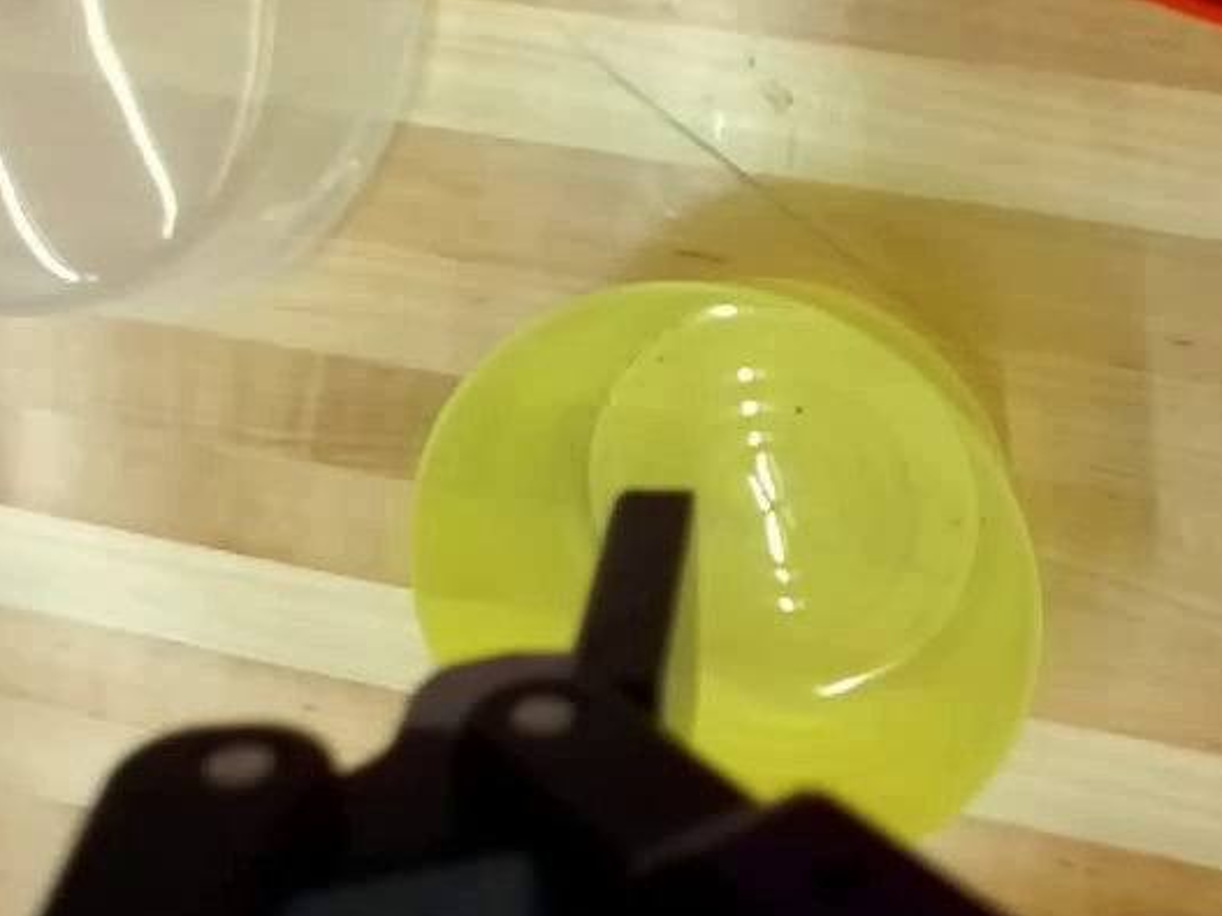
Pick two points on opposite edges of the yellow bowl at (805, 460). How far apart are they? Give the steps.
Physical span ≈ 12.1 cm
Opposite edges: (447, 400), (1040, 640)
Apparent span = √((1040 − 447)² + (640 − 400)²) = 640 px
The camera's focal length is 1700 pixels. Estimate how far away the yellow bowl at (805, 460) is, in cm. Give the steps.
Depth = focal length × physical span ÷ apparent span = 1700 × 12.1 ÷ 640 = 32.1 cm
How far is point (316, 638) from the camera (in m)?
0.39
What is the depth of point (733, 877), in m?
0.09
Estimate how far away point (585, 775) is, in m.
0.11
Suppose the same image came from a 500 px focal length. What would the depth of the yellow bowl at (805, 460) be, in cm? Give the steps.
Depth = focal length × physical span ÷ apparent span = 500 × 12.1 ÷ 640 = 9.5 cm
